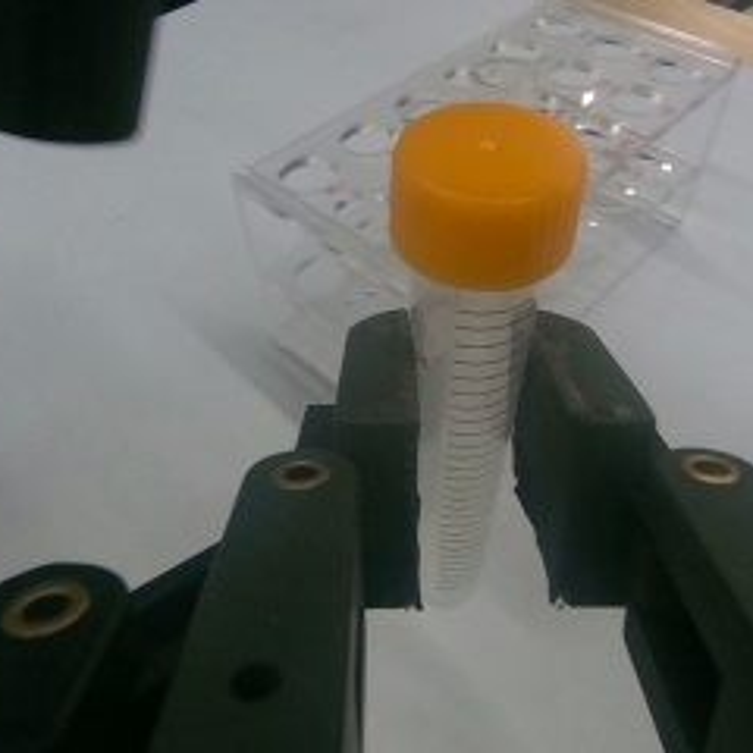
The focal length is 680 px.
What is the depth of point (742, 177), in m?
0.304
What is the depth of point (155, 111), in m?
0.350
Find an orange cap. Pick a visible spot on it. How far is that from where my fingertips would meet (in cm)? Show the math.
Where the fingertips would meet: at (470, 416), depth ≈ 11.2 cm
Orange cap: at (487, 158), depth ≈ 6.1 cm
Forward = object depth − fingertip depth = 6.1 − 11.2 = -5.1 cm
Right of the fingertips ≈ -0.2 cm
Down from the fingertips ≈ -2.6 cm
Distance = √(forward² + right² + down²) = √((-5.1)² + (-0.2)² + (-2.6)²) = 5.7 cm
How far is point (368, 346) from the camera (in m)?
0.090
